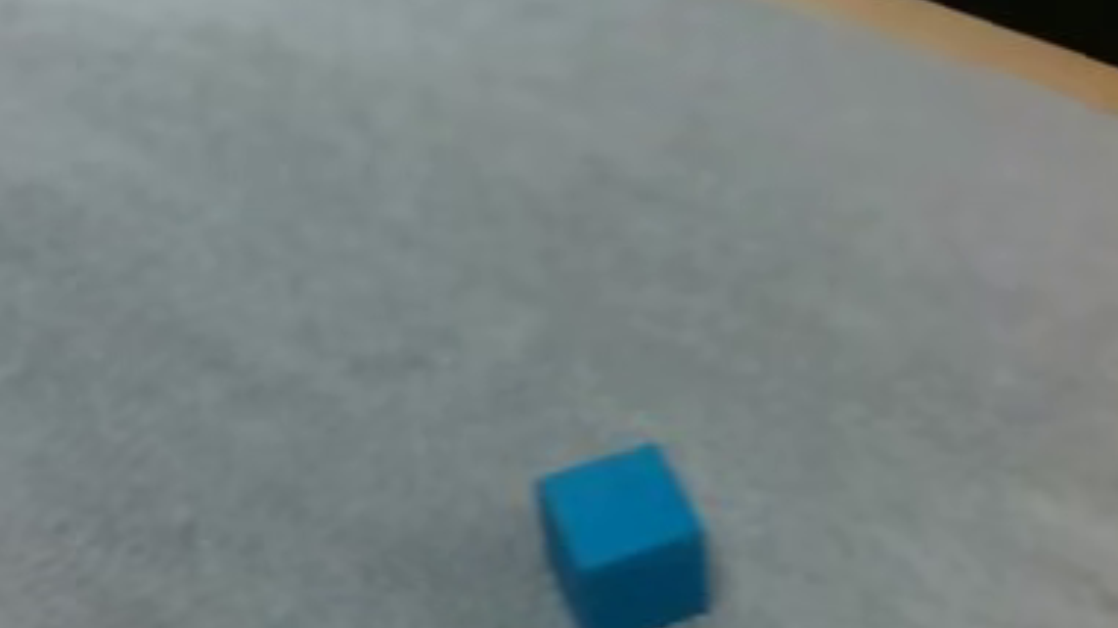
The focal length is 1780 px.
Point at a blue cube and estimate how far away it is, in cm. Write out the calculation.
Position in the image: (626, 541)
Edge pixels: (553, 568), (698, 520)
Span in pixels = √((698 - 553)² + (568 - 520)²) = 153 px
Real span ≈ 4.7 cm
Distance from the camera = focal length × real span / span in pixels = 1780 × 4.7 / 153 = 54.7 cm
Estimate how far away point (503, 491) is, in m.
0.58
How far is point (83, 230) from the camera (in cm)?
67.8
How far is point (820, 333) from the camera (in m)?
0.63
